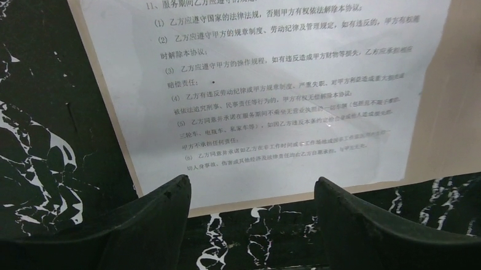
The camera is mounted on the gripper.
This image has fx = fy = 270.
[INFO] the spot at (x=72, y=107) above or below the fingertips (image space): above
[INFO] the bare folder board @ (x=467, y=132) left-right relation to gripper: right
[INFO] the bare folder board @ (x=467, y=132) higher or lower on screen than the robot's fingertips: higher
